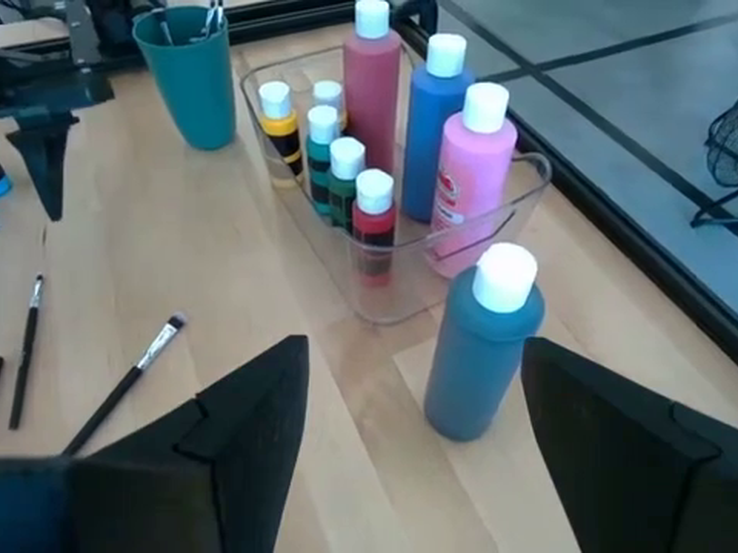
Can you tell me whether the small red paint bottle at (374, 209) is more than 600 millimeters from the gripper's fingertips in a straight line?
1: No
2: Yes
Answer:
1
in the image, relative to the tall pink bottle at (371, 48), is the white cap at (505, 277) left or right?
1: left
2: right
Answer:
2
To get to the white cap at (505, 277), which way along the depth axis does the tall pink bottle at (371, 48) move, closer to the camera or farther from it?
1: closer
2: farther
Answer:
1
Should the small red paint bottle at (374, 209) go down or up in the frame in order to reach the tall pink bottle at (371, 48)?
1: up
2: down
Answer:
1
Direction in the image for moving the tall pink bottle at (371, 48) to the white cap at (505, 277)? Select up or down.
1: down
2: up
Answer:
1
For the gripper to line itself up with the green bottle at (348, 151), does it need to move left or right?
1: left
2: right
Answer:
1
